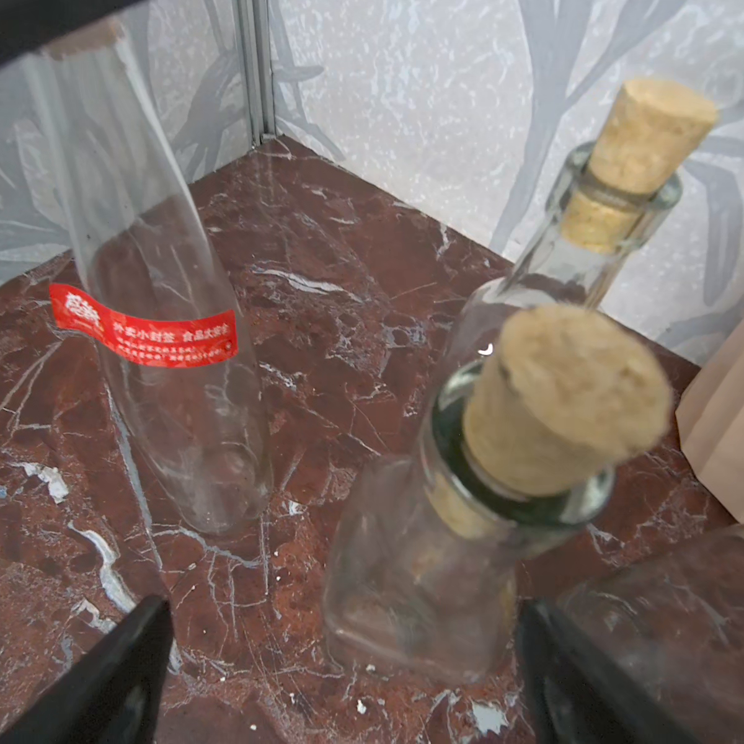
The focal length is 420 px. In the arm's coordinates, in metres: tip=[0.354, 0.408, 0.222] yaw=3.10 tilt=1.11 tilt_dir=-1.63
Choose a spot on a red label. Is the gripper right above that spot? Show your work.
Red label: pixel (145, 335)
Going straight down, the gripper lands at: (335, 675)
Error right in the picture ≈ -0.076 m
Error up in the picture ≈ 0.088 m
Picture right, in the arm's axes = (cos(yaw), sin(yaw)) = (cos(3.10), sin(3.10)) = (-0.999, 0.042)
Picture up, in the arm's axes = (-sin(yaw), cos(yaw)) = (-0.042, -0.999)
Move = error right × picture right + error up × picture up = -0.076 × (-0.999, 0.042) + 0.088 × (-0.042, -0.999) = (0.072, -0.091) m
New position = tip + move = (0.354, 0.408) + (0.072, -0.091) = (0.426, 0.317) m
Length of the move = √(0.072² + (-0.091)²) = 0.116 m
Lined up (within 0.02 m)? 0.116 ≥ 0.02, so no
